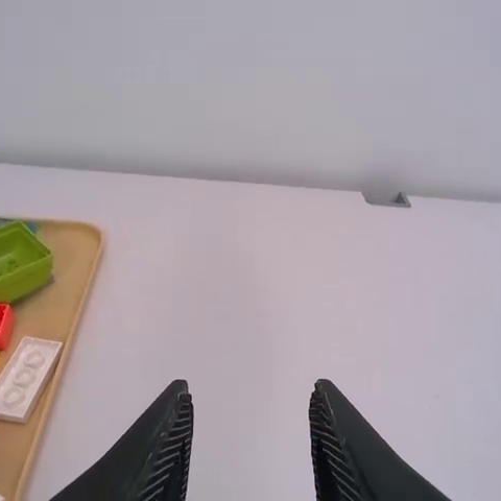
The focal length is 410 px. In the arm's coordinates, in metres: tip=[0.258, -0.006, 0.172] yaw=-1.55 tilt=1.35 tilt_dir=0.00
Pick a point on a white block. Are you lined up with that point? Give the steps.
White block: at (22, 380)
Going straight down, the gripper lands: below the image
Offset right in the image ≈ -0.153 m
Offset up in the image ≈ 0.126 m
Image right, in the arm's axes = (cos(yaw), sin(yaw)) = (cos(-1.55), sin(-1.55)) = (0.021, -1.000)
Image up, in the arm's axes = (-sin(yaw), cos(yaw)) = (1.000, 0.021)
Move = offset right × image right + offset up × image up = -0.153 × (0.021, -1.000) + 0.126 × (1.000, 0.021) = (0.123, 0.156) m
New position = tip + move = (0.258, -0.006) + (0.123, 0.156) = (0.381, 0.150) m
Distance to move = √(0.123² + 0.156²) = 0.199 m
Lined up (within 0.02 m)? 0.199 ≥ 0.02, so no
